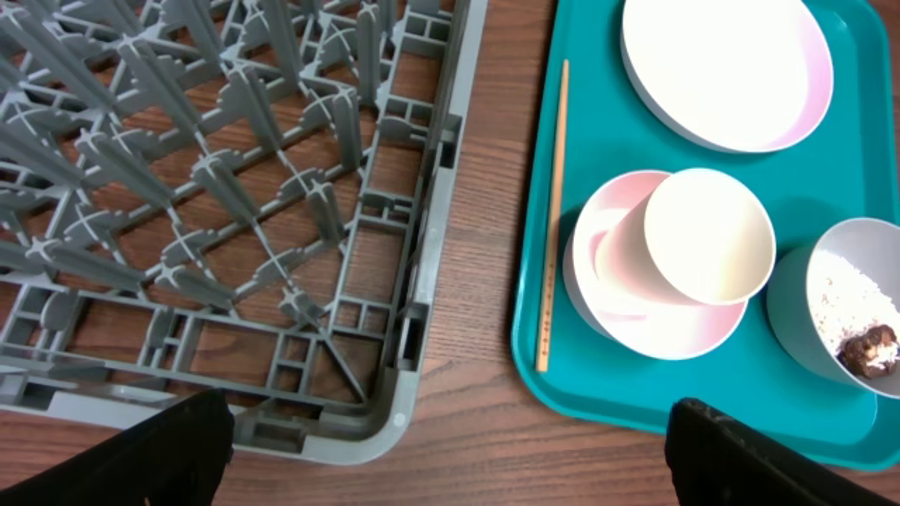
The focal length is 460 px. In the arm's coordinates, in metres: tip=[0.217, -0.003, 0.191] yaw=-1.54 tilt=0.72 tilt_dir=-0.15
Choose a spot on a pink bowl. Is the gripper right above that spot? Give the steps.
Pink bowl: at (677, 332)
Where the gripper would land: (409, 393)
Error right in the picture: about 0.172 m
Error up in the picture: about 0.035 m
Picture right, in the arm's axes = (cos(yaw), sin(yaw)) = (cos(-1.54), sin(-1.54)) = (0.031, -1.000)
Picture up, in the arm's axes = (-sin(yaw), cos(yaw)) = (1.000, 0.031)
Move = error right * picture right + error up * picture up = 0.172 * (0.031, -1.000) + 0.035 * (1.000, 0.031) = (0.040, -0.171) m
Goal = tip + move = (0.217, -0.003) + (0.040, -0.171) = (0.257, -0.174) m
Length of the move = sqrt(0.040^2 + (-0.171)^2) = 0.176 m
Lined up (within 0.02 m)? 0.176 >= 0.02, so no
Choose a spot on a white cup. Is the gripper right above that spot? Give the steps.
White cup: at (685, 253)
Where the gripper would land: (409, 393)
Error right in the picture: about 0.143 m
Error up in the picture: about 0.071 m
Picture right, in the arm's axes = (cos(yaw), sin(yaw)) = (cos(-1.54), sin(-1.54)) = (0.031, -1.000)
Picture up, in the arm's axes = (-sin(yaw), cos(yaw)) = (1.000, 0.031)
Move = error right * picture right + error up * picture up = 0.143 * (0.031, -1.000) + 0.071 * (1.000, 0.031) = (0.075, -0.141) m
Goal = tip + move = (0.217, -0.003) + (0.075, -0.141) = (0.292, -0.144) m
Length of the move = sqrt(0.075^2 + (-0.141)^2) = 0.160 m
Lined up (within 0.02 m)? 0.160 >= 0.02, so no
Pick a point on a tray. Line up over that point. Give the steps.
Tray: at (820, 183)
Where the gripper would land: (409, 393)
Error right in the picture: about 0.342 m
Error up in the picture: about 0.164 m
Picture right, in the arm's axes = (cos(yaw), sin(yaw)) = (cos(-1.54), sin(-1.54)) = (0.031, -1.000)
Picture up, in the arm's axes = (-sin(yaw), cos(yaw)) = (1.000, 0.031)
Move = error right * picture right + error up * picture up = 0.342 * (0.031, -1.000) + 0.164 * (1.000, 0.031) = (0.175, -0.337) m
Goal = tip + move = (0.217, -0.003) + (0.175, -0.337) = (0.392, -0.340) m
Length of the move = sqrt(0.175^2 + (-0.337)^2) = 0.380 m
Lined up before the move (within 0.02 m)? 0.380 >= 0.02, so no
